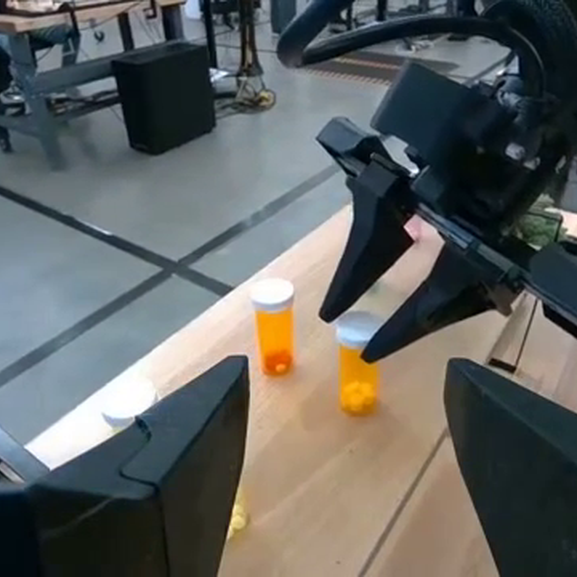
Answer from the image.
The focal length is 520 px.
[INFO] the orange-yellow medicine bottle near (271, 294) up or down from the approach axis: down
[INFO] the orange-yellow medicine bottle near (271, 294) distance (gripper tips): 8 in
